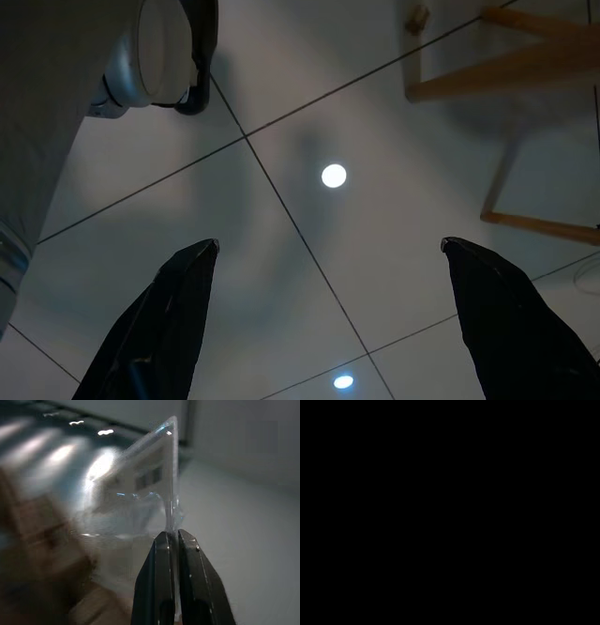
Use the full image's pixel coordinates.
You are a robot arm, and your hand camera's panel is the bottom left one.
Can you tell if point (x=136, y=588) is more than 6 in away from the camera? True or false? False.
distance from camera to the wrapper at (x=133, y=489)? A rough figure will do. 16 cm.
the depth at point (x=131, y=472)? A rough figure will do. 17 cm.
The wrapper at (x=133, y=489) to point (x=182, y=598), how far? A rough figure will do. 11 cm.
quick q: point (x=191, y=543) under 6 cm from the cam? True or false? False.
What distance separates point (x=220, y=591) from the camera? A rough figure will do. 7 cm.
